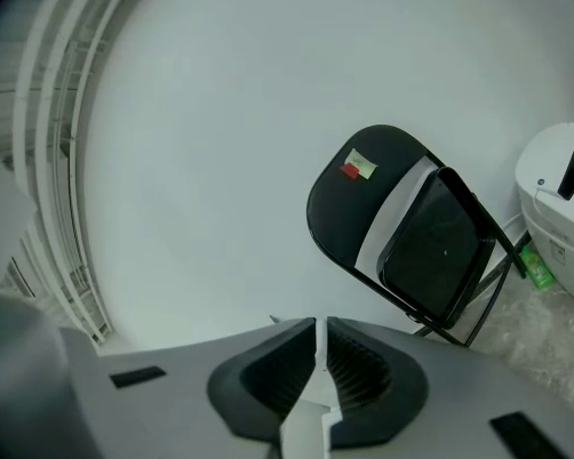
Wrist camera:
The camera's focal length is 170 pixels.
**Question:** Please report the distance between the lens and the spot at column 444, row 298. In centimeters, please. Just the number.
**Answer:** 42.0

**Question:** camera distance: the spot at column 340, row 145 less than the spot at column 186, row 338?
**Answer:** yes

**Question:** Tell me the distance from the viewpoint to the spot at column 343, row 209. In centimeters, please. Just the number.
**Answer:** 43.5

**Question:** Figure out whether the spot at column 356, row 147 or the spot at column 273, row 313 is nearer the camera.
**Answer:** spot at column 356, row 147

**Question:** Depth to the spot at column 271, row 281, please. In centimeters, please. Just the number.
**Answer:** 77.6

